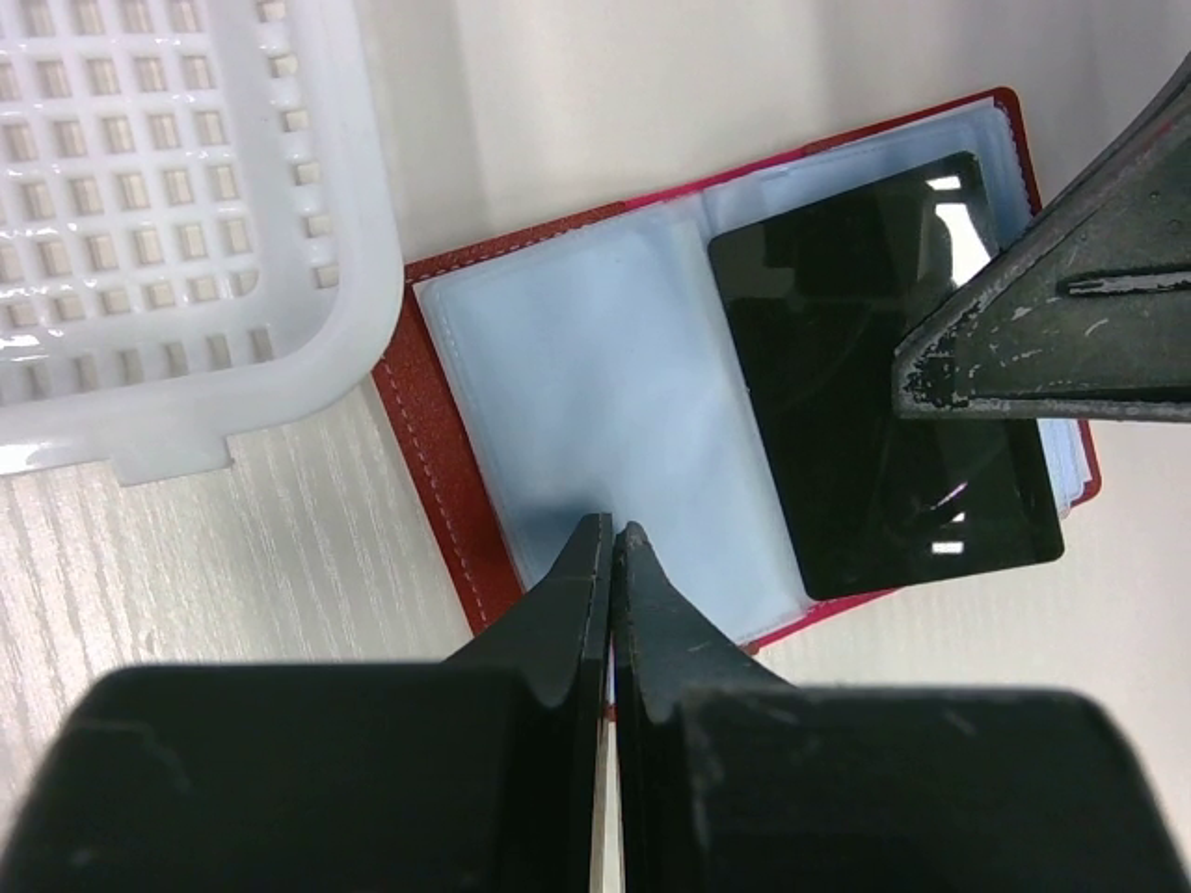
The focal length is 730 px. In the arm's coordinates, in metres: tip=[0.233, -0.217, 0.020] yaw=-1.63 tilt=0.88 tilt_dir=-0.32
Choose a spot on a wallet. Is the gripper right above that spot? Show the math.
Wallet: at (425, 467)
Spot straight below the gripper: (599, 535)
Error right in the picture ≈ -0.036 m
Error up in the picture ≈ 0.015 m
Picture right, in the arm's axes = (cos(yaw), sin(yaw)) = (cos(-1.63), sin(-1.63)) = (-0.059, -0.998)
Picture up, in the arm's axes = (-sin(yaw), cos(yaw)) = (0.998, -0.059)
Move = error right · picture right + error up · picture up = -0.036 · (-0.059, -0.998) + 0.015 · (0.998, -0.059) = (0.017, 0.035) m
Target = tip + move = (0.233, -0.217) + (0.017, 0.035) = (0.250, -0.182) m
Length of the move = √(0.017² + 0.035²) = 0.039 m
Lined up (within 0.02 m)? 0.039 ≥ 0.02, so no
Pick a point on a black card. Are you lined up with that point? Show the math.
Black card: at (856, 373)
Spot straight below the gripper: (599, 535)
Error right in the picture ≈ 0.059 m
Error up in the picture ≈ 0.035 m
Picture right, in the arm's axes = (cos(yaw), sin(yaw)) = (cos(-1.63), sin(-1.63)) = (-0.059, -0.998)
Picture up, in the arm's axes = (-sin(yaw), cos(yaw)) = (0.998, -0.059)
Move = error right · picture right + error up · picture up = 0.059 · (-0.059, -0.998) + 0.035 · (0.998, -0.059) = (0.031, -0.061) m
Target = tip + move = (0.233, -0.217) + (0.031, -0.061) = (0.264, -0.278) m
Length of the move = √(0.031² + (-0.061)²) = 0.068 m
Lined up (within 0.02 m)? 0.068 ≥ 0.02, so no
